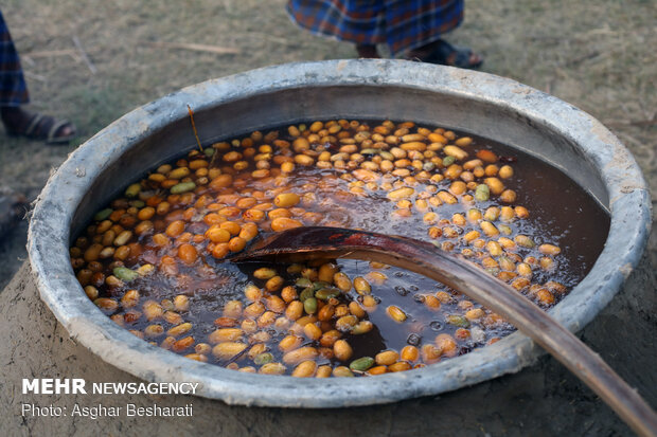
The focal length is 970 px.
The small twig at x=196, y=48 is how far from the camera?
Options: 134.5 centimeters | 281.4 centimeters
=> 281.4 centimeters
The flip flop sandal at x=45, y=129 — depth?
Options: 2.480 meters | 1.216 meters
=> 2.480 meters
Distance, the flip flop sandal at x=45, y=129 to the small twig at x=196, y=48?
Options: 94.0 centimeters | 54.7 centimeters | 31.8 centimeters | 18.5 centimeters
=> 54.7 centimeters
